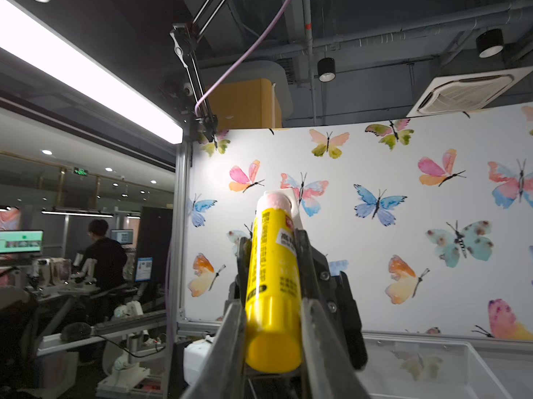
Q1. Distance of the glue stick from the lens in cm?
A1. 9.4

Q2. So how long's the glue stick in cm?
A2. 9.4

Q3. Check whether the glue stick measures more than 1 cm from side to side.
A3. yes

